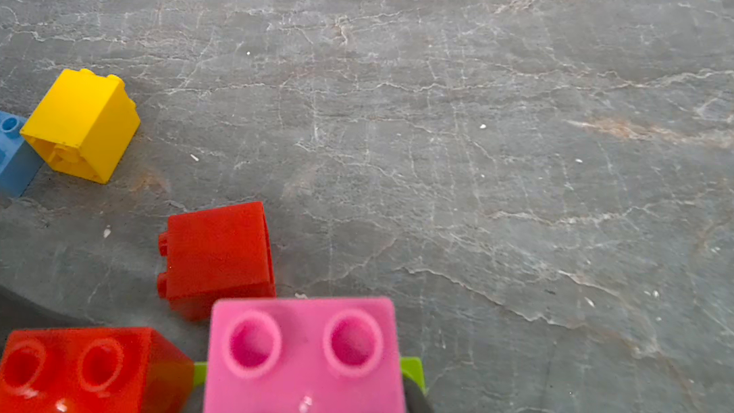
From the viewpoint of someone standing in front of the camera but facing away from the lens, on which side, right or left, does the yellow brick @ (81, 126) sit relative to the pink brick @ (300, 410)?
left
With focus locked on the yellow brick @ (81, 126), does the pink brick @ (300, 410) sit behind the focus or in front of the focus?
in front of the focus
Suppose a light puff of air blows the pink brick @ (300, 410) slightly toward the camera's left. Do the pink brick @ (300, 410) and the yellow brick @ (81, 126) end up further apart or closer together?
closer together
